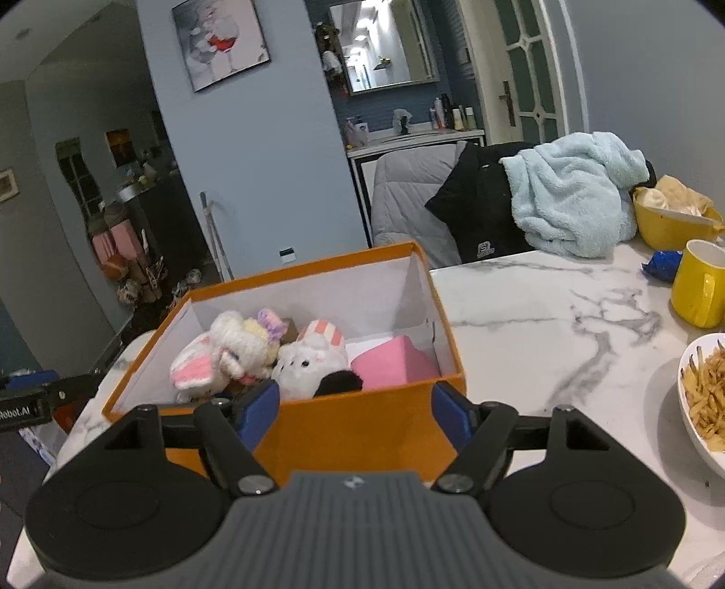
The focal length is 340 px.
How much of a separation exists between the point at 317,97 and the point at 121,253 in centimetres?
201.5

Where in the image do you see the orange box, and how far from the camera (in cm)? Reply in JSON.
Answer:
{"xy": [362, 426], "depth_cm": 20.1}

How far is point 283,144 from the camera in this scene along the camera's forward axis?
5.195ft

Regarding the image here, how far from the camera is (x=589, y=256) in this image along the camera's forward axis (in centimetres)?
44.1

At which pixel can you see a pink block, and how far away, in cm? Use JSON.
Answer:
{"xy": [392, 362], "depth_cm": 33.4}

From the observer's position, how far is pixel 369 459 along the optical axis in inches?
8.67

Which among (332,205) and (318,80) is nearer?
(318,80)

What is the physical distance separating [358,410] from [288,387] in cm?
11.2

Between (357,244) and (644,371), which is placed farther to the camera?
(357,244)

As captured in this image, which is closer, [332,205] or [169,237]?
[332,205]

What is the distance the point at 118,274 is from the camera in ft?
7.081

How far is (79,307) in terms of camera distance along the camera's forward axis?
1.862 meters

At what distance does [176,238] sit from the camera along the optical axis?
9.174 ft

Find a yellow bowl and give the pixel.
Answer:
(670, 226)

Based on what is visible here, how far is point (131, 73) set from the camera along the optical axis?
235.0cm

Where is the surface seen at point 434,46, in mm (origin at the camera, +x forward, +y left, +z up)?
(1749, -516, 1736)

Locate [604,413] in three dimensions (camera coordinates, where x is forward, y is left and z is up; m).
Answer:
(0.238, -0.226, -0.099)

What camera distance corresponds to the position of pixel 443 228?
81.5 cm

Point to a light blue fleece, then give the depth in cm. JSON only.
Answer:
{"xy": [575, 199], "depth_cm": 45.0}

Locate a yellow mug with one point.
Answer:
[698, 290]

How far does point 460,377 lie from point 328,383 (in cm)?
13.5

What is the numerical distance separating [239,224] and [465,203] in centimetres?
141.0
